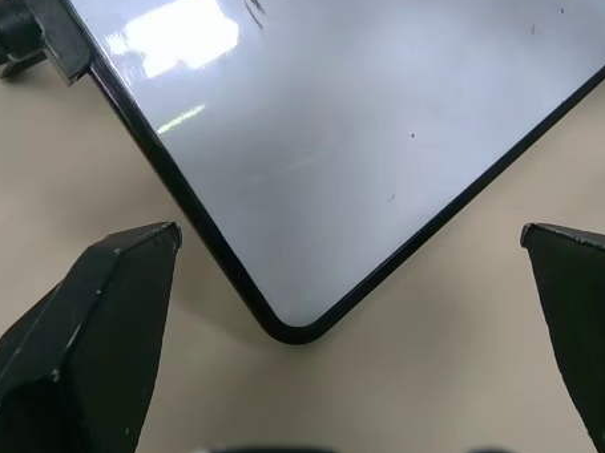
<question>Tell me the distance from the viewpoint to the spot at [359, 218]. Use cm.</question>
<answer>The camera is 15.5 centimetres from the spot at [359, 218].</answer>
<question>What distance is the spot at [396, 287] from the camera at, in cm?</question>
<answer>18.2 centimetres, roughly.</answer>
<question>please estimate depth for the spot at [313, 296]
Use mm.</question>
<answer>149 millimetres from the camera.</answer>
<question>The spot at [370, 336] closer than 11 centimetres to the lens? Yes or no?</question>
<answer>No.</answer>
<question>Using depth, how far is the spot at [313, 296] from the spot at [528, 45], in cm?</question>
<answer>12.1 centimetres</answer>
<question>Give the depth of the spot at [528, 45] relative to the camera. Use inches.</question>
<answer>That's 7.2 inches.</answer>
